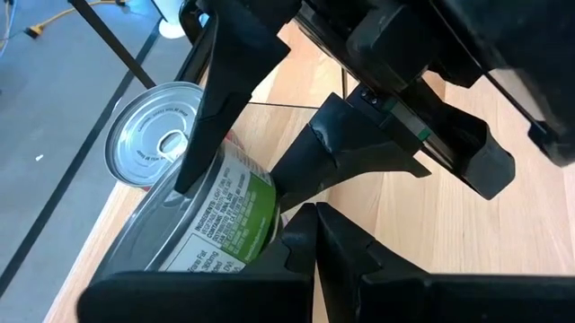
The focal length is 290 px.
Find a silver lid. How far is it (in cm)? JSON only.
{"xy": [154, 135], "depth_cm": 20.8}
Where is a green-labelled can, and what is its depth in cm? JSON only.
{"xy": [225, 215], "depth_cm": 9.0}
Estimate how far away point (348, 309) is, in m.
0.07
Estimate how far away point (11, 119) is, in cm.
186.7
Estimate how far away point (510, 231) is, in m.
0.22
